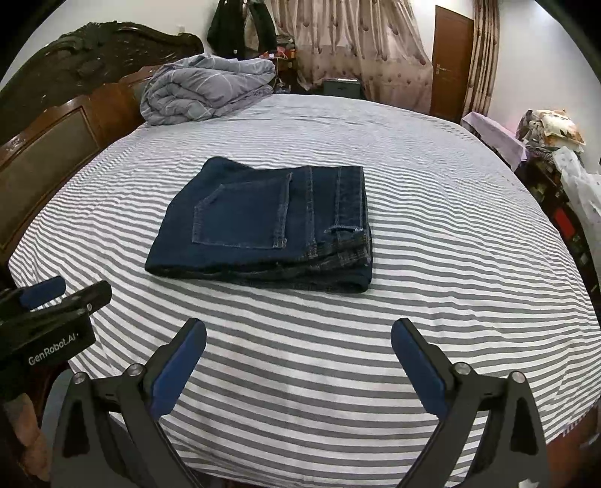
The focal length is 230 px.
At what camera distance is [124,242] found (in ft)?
1.128

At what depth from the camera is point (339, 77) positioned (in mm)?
2522

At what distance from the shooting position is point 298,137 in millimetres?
640

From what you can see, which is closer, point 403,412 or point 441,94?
point 403,412

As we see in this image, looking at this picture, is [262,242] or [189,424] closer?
[189,424]

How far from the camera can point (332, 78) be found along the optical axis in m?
2.558

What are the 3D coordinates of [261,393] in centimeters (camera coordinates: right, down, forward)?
(-3.9, 14.4, 20.3)

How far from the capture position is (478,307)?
0.258 m

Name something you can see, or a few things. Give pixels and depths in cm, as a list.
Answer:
- pants (263, 229): 32.7 cm
- striped bed (450, 225): 37.7 cm

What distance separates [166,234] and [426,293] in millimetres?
407

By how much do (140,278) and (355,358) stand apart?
0.322m

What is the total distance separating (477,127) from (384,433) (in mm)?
3110

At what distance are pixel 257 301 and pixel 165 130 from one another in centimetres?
99.4

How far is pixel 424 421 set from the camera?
0.171m

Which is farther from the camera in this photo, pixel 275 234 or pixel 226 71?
pixel 226 71

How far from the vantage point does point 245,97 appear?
105.2cm

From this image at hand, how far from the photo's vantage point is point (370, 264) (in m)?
0.290

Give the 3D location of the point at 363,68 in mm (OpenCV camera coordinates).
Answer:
(891, -2581, 2325)
